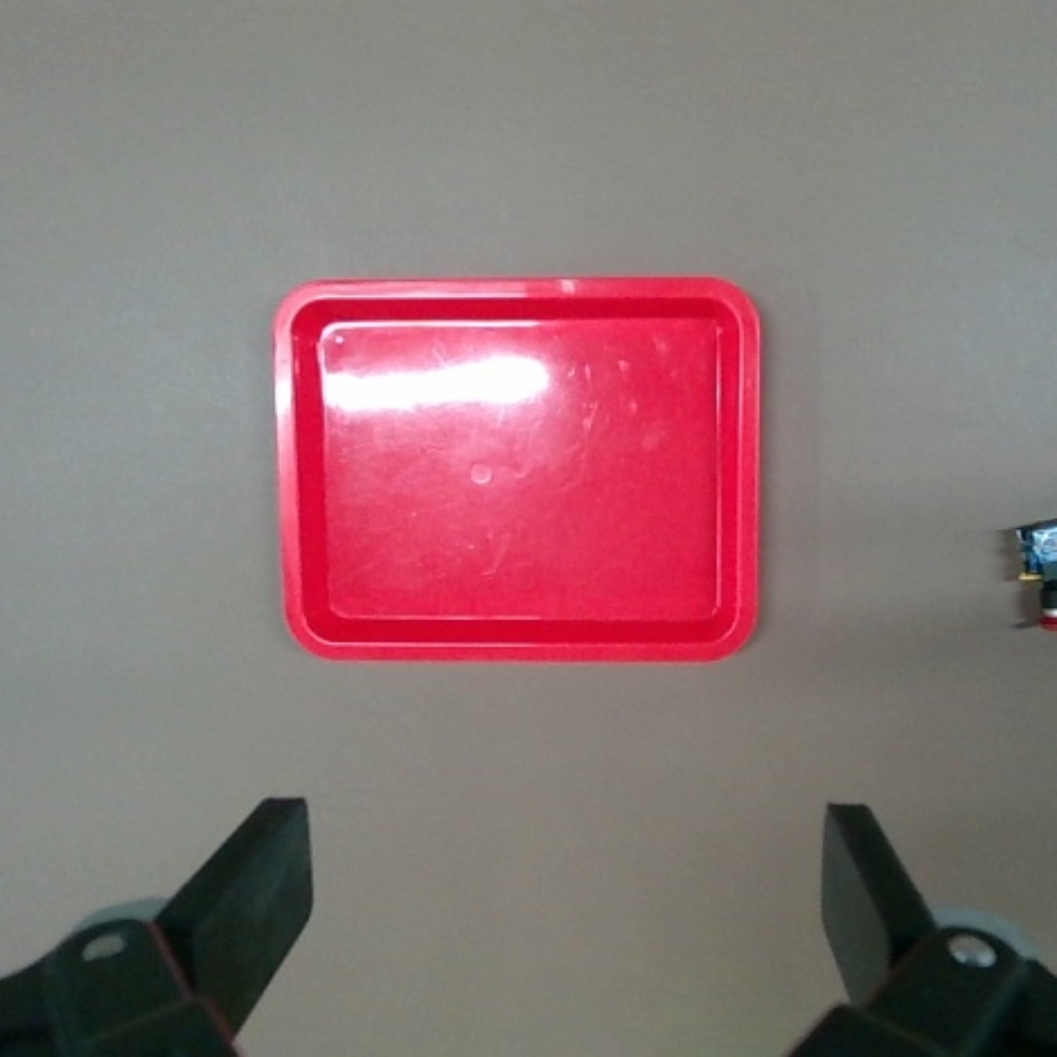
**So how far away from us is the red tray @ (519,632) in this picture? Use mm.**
The red tray @ (519,632) sits about 633 millimetres away.

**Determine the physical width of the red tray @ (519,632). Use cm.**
It's about 33.6 centimetres across.

